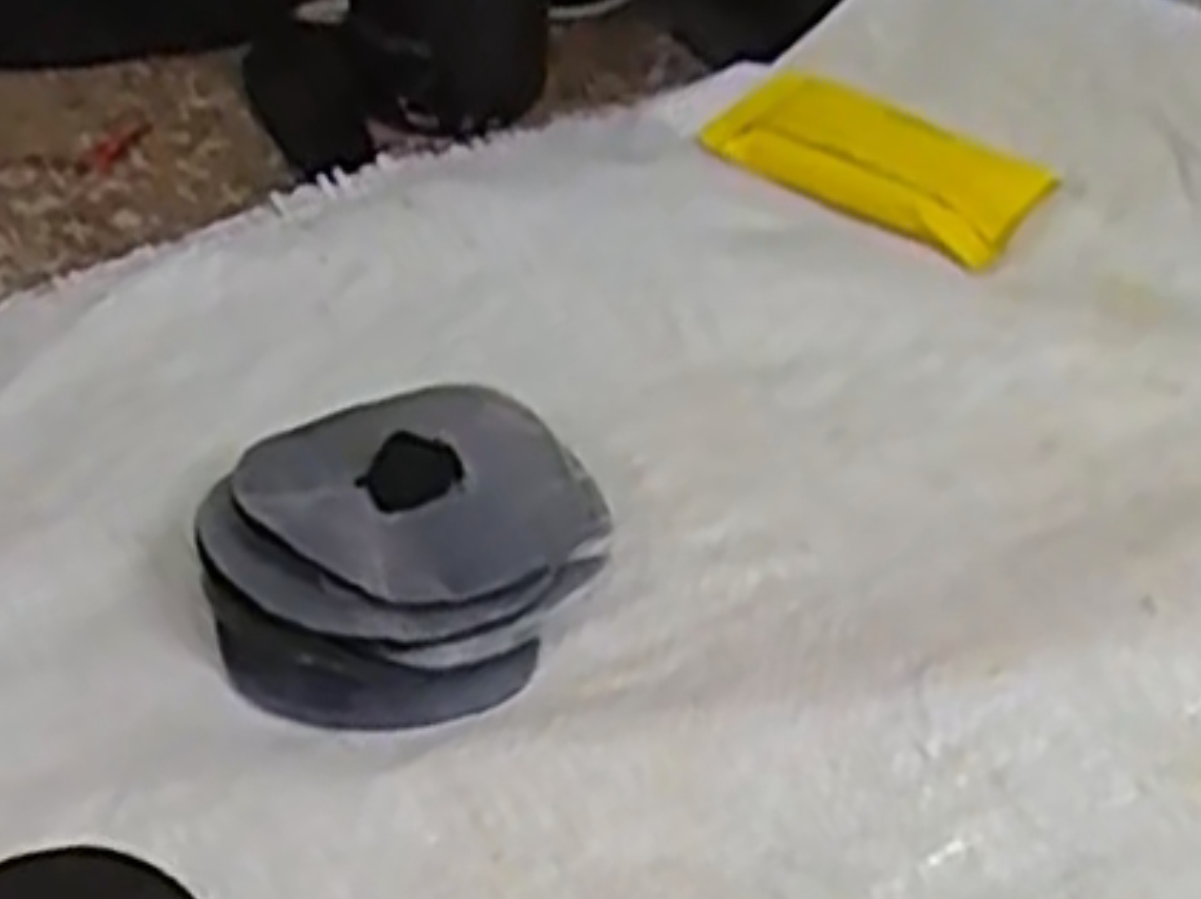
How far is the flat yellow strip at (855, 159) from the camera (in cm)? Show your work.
Edges: (739, 98), (1020, 225)
True span ≈ 9.4 cm
Apparent span = √((1020 - 739)² + (225 - 98)²) = 308 px
Focal length ≈ 1830 px
Depth = focal length · true span / apparent span = 1830 · 9.4 / 308 = 55.9 cm
